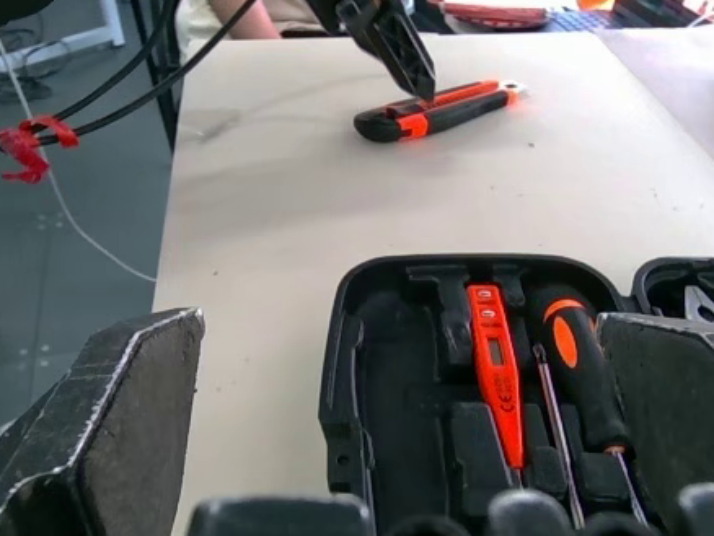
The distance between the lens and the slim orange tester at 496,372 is 278 millimetres.
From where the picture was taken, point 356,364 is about 283 millimetres away.
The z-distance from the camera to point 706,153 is 453 millimetres.
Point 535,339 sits 303 millimetres from the camera.
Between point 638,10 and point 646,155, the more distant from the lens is point 638,10.
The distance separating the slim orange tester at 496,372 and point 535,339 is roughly 36 millimetres.
